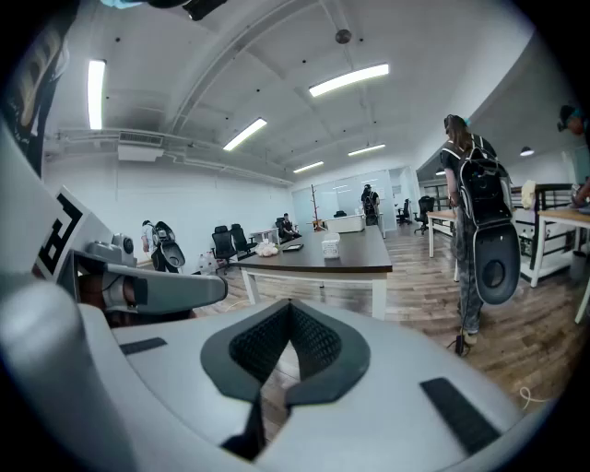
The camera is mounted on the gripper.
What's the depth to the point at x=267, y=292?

I'd say 193.5 centimetres.

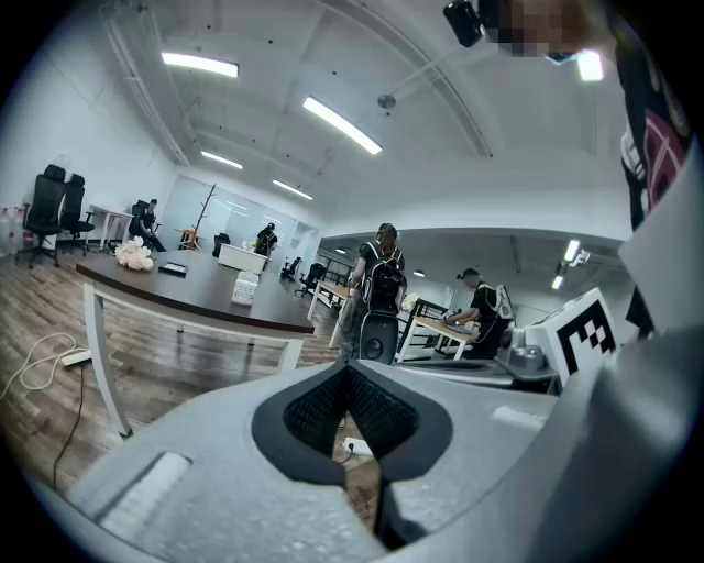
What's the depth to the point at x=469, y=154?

I'd say 195.0 centimetres.

